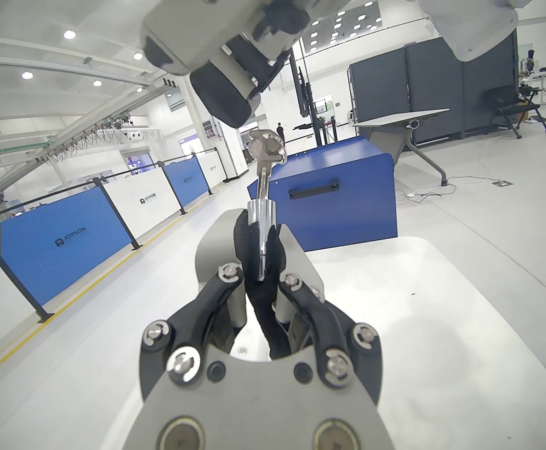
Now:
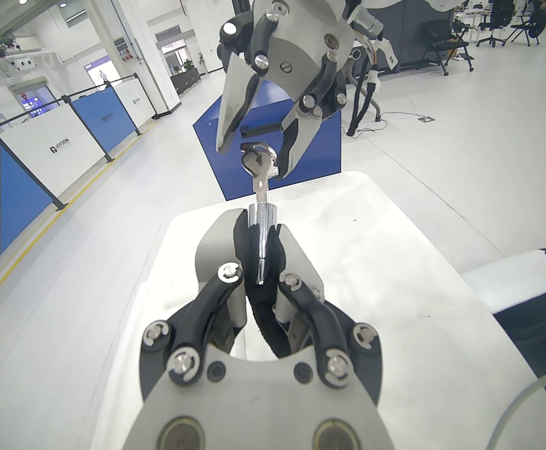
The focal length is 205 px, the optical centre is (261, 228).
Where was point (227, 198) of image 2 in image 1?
hidden
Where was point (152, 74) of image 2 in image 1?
[228, 148]
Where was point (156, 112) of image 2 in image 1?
[227, 177]
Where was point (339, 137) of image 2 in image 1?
[394, 199]
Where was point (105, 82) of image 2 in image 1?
[192, 153]
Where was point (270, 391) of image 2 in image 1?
on the gripper
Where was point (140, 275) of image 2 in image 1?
hidden
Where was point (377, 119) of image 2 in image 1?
[443, 184]
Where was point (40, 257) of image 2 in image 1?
[107, 288]
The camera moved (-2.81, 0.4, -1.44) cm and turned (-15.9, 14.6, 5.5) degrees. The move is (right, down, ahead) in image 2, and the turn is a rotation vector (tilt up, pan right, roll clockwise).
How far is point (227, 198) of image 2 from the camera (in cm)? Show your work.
In image 1: hidden, so can't triangulate
Depth by eye ≈ 73.8 cm
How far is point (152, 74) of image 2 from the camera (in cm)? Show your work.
In image 1: (228, 148)
Lens distortion: too large to triangulate
Depth by eye ≈ 474.2 cm
